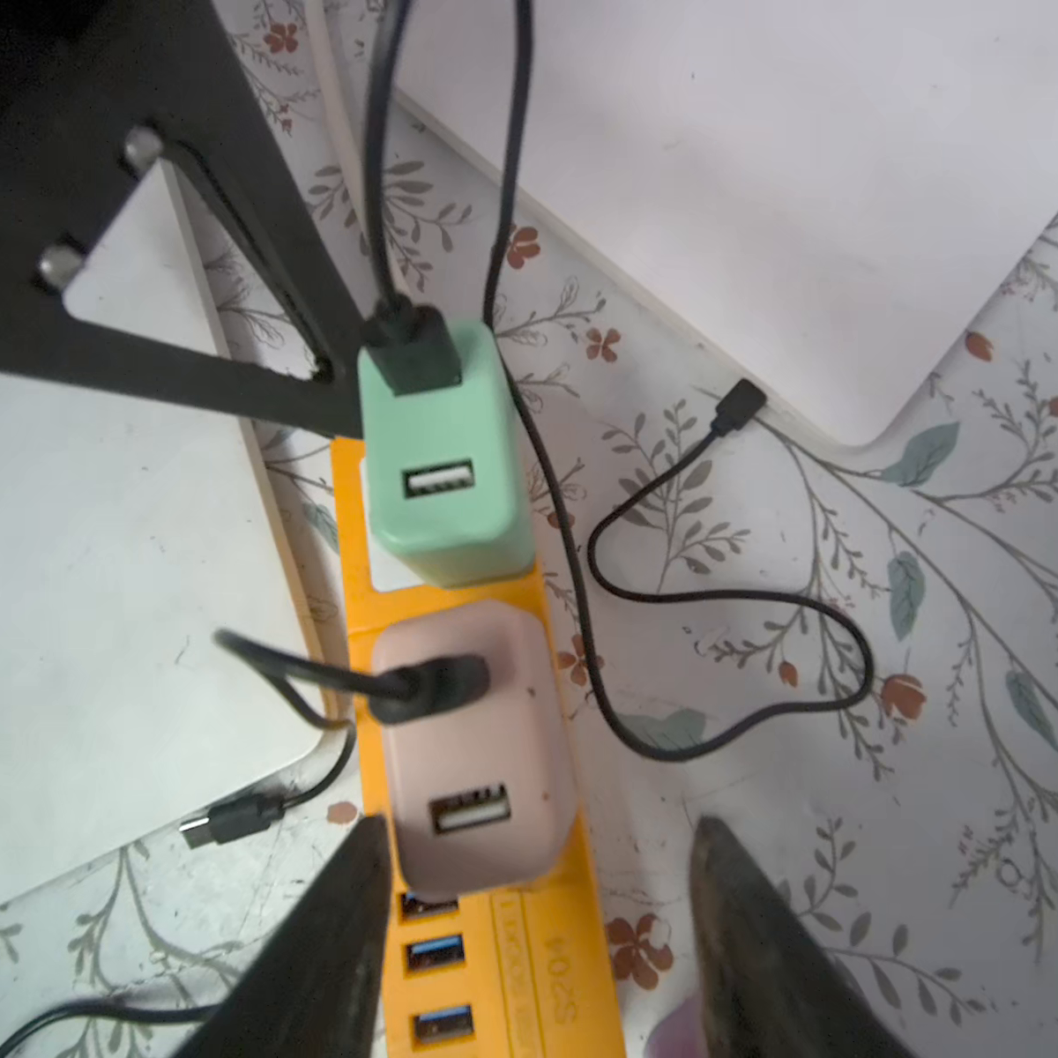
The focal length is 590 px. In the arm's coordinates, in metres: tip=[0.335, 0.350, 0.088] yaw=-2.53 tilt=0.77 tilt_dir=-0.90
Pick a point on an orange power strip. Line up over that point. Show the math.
Orange power strip: at (507, 971)
Spot straight below the gripper: (544, 855)
Error right in the image ≈ -0.010 m
Error up in the image ≈ -0.028 m
Image right, in the arm's axes = (cos(yaw), sin(yaw)) = (cos(-2.53), sin(-2.53)) = (-0.819, -0.574)
Image up, in the arm's axes = (-sin(yaw), cos(yaw)) = (0.574, -0.819)
Move = error right × image right + error up × image up = -0.010 × (-0.819, -0.574) + (-0.028) × (0.574, -0.819) = (-0.008, 0.029) m
Target = tip + move = (0.335, 0.350) + (-0.008, 0.029) = (0.327, 0.379) m
Length of the move = √((-0.008)² + 0.029²) = 0.030 m
Already lined up (within 0.02 m)? 0.030 ≥ 0.02, so no
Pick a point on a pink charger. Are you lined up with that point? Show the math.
Pink charger: at (469, 759)
Spot straight below the gripper: (544, 855)
Error right in the image ≈ -0.011 m
Error up in the image ≈ 0.014 m
Image right, in the arm's axes = (cos(yaw), sin(yaw)) = (cos(-2.53), sin(-2.53)) = (-0.819, -0.574)
Image up, in the arm's axes = (-sin(yaw), cos(yaw)) = (0.574, -0.819)
Move = error right × image right + error up × image up = -0.011 × (-0.819, -0.574) + 0.014 × (0.574, -0.819) = (0.017, -0.005) m
Target = tip + move = (0.335, 0.350) + (0.017, -0.005) = (0.352, 0.345) m
Length of the move = √(0.017² + (-0.005)²) = 0.018 m
Lined up (within 0.02 m)? 0.018 < 0.02, so yes
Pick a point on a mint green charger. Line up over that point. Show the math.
Mint green charger: at (443, 458)
Spot straight below the gripper: (544, 855)
Error right in the image ≈ -0.018 m
Error up in the image ≈ 0.060 m
Image right, in the arm's axes = (cos(yaw), sin(yaw)) = (cos(-2.53), sin(-2.53)) = (-0.819, -0.574)
Image up, in the arm's axes = (-sin(yaw), cos(yaw)) = (0.574, -0.819)
Move = error right × image right + error up × image up = -0.018 × (-0.819, -0.574) + 0.060 × (0.574, -0.819) = (0.049, -0.039) m
Target = tip + move = (0.335, 0.350) + (0.049, -0.039) = (0.384, 0.311) m
Length of the move = √(0.049² + (-0.039)²) = 0.063 m
Already lined up (within 0.02 m)? 0.063 ≥ 0.02, so no
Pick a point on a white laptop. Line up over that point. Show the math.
White laptop: at (799, 183)
Spot straight below the gripper: (544, 855)
Error right in the image ≈ 0.076 m
Error up in the image ≈ 0.170 m
Image right, in the arm's axes = (cos(yaw), sin(yaw)) = (cos(-2.53), sin(-2.53)) = (-0.819, -0.574)
Image up, in the arm's axes = (-sin(yaw), cos(yaw)) = (0.574, -0.819)
Move = error right × image right + error up × image up = 0.076 × (-0.819, -0.574) + 0.170 × (0.574, -0.819) = (0.035, -0.183) m
Target = tip + move = (0.335, 0.350) + (0.035, -0.183) = (0.370, 0.167) m
Length of the move = √(0.035² + (-0.183)²) = 0.186 m
Already lined up (within 0.02 m)? 0.186 ≥ 0.02, so no
